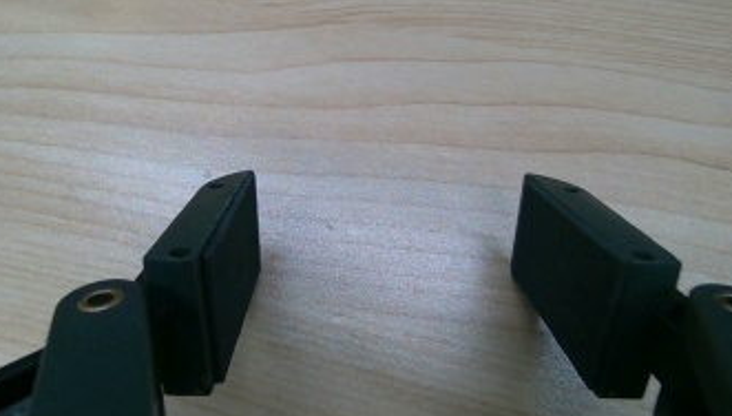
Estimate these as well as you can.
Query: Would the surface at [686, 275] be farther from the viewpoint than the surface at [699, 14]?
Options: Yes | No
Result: No
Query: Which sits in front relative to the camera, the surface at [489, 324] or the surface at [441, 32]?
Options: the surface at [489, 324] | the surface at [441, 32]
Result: the surface at [489, 324]
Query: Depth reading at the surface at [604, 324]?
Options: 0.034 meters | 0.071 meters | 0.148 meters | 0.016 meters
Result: 0.071 meters
